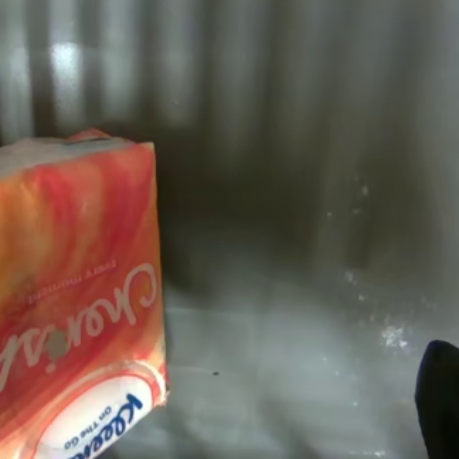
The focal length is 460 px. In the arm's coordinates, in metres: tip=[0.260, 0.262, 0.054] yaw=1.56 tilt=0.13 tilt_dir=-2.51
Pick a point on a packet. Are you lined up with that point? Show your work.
Packet: pixel (21, 227)
Going straight down, the gripper lands at: (174, 284)
Gap right in the image ≈ -0.026 m
Gap up in the image ≈ 0.032 m
Image right, in the arm's axes = (cos(yaw), sin(yaw)) = (cos(1.56), sin(1.56)) = (0.011, 1.000)
Image up, in the arm's axes = (-sin(yaw), cos(yaw)) = (-1.000, 0.011)
Move = gap right · image right + gap up · image up = -0.026 · (0.011, 1.000) + 0.032 · (-1.000, 0.011) = (-0.032, -0.026) m
Goal = tip + move = (0.260, 0.262) + (-0.032, -0.026) = (0.228, 0.236) m
Distance to move = √((-0.032)² + (-0.026)²) = 0.041 m
Lined up (within 0.02 m)? 0.041 ≥ 0.02, so no
